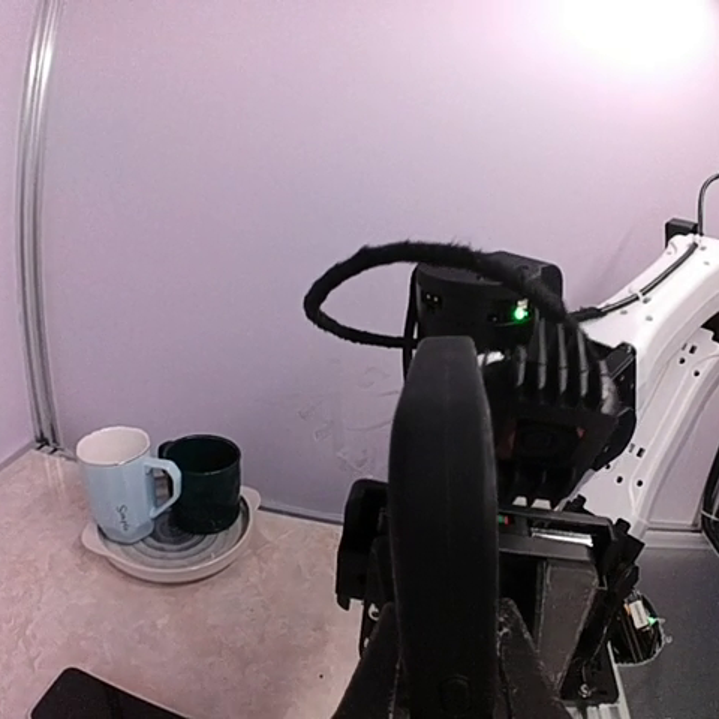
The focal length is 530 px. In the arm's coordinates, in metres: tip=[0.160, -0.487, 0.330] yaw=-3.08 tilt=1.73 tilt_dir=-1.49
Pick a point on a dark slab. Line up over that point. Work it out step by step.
Dark slab: pixel (87, 697)
Spot straight below the gripper: below the picture
Offset right in the picture ≈ -0.251 m
Offset up in the picture ≈ 0.132 m
Picture right, in the arm's axes = (cos(yaw), sin(yaw)) = (cos(-3.08), sin(-3.08)) = (-0.998, -0.062)
Picture up, in the arm's axes = (-sin(yaw), cos(yaw)) = (0.062, -0.998)
Move = offset right × picture right + offset up × picture up = -0.251 × (-0.998, -0.062) + 0.132 × (0.062, -0.998) = (0.259, -0.116) m
New position = tip + move = (0.160, -0.487) + (0.259, -0.116) = (0.419, -0.603) m
Length of the move = √(0.259² + (-0.116)²) = 0.284 m
Lined up before moving (within 0.02 m)? 0.284 ≥ 0.02, so no
